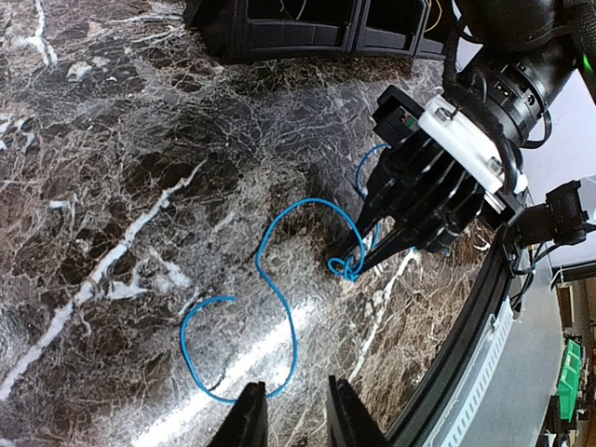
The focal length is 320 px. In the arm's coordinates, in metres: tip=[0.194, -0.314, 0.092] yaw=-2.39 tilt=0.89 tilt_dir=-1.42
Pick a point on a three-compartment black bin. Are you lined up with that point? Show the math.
Three-compartment black bin: pixel (240, 30)
Where the gripper would land if lowered straight down: (211, 361)
Error right in the image: about -0.012 m (measured parallel to the ground, though from here the point appears right of the landing spot)
Error up in the image: about 0.180 m
Image right, in the arm's axes = (cos(yaw), sin(yaw)) = (cos(-2.39), sin(-2.39)) = (-0.731, -0.683)
Image up, in the arm's axes = (-sin(yaw), cos(yaw)) = (0.683, -0.731)
Move = error right * image right + error up * image up = -0.012 * (-0.731, -0.683) + 0.180 * (0.683, -0.731) = (0.132, -0.123) m
Goal = tip + move = (0.194, -0.314) + (0.132, -0.123) = (0.326, -0.437) m
Length of the move = sqrt(0.132^2 + (-0.123)^2) = 0.180 m
Lined up (within 0.02 m)? 0.180 >= 0.02, so no
